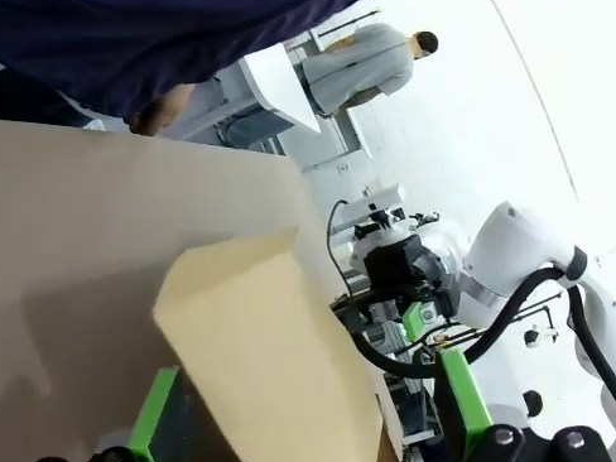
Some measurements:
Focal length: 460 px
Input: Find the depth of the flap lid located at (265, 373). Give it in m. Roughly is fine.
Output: 0.22 m.
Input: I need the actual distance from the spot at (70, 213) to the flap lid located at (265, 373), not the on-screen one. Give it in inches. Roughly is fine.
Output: 6 in.
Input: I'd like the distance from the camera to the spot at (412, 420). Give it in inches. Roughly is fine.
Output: 98 in.
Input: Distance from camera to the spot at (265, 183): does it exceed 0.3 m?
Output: Yes.
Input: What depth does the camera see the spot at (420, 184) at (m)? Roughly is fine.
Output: 3.91 m.
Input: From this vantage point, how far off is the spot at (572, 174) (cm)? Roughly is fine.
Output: 351 cm.
